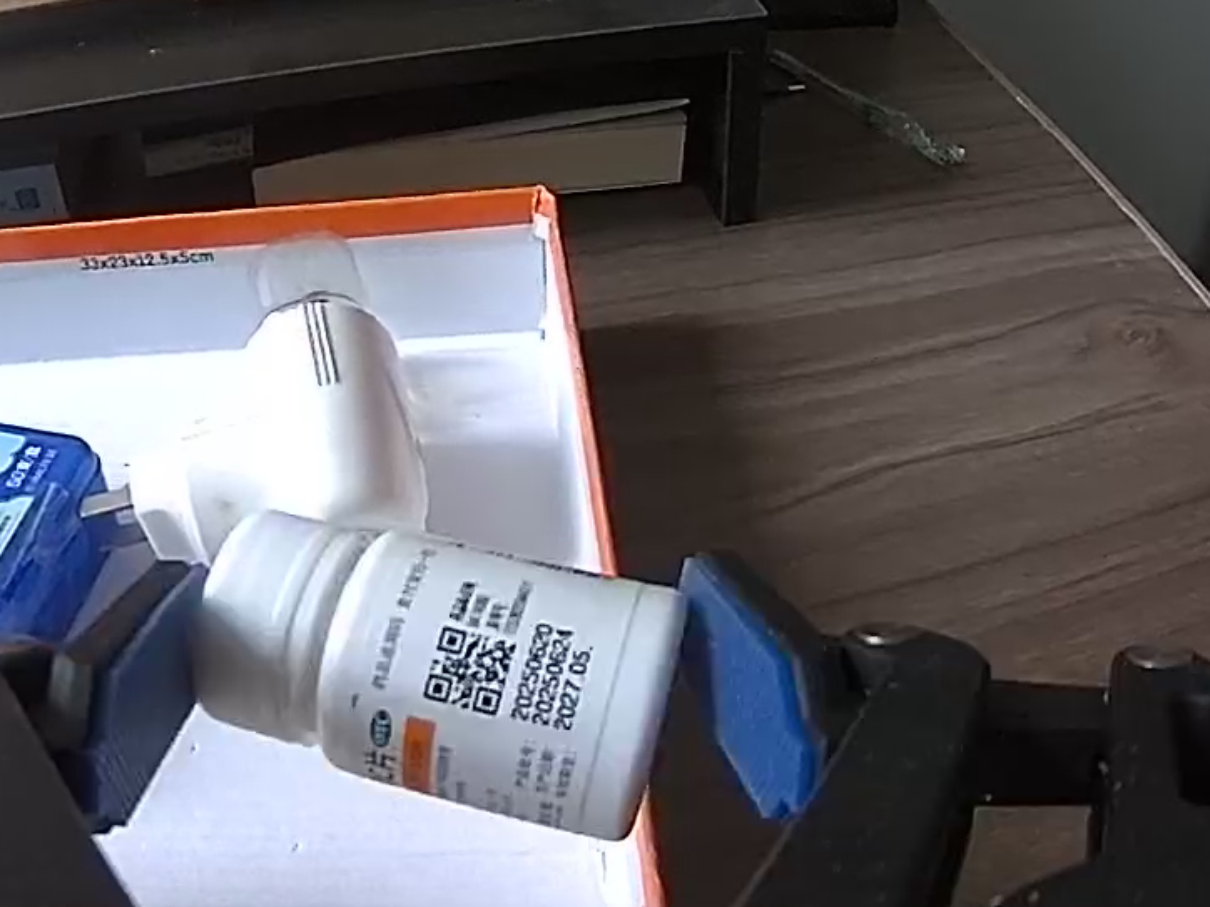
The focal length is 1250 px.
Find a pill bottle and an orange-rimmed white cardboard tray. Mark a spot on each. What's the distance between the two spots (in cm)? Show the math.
Pill bottle: at (452, 672), depth ≈ 12.1 cm
Orange-rimmed white cardboard tray: at (109, 331), depth ≈ 36.5 cm
Offset across the image ≈ 10.4 cm
Depth offset = 36.5 - 12.1 = 24.4 cm
Straight-line distance = sqrt(offset across the image^2 + depth offset^2) = sqrt(10.4^2 + 24.4^2) = 26.5 cm
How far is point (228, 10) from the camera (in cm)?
39.0
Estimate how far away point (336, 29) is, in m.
0.376
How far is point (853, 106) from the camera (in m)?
0.462
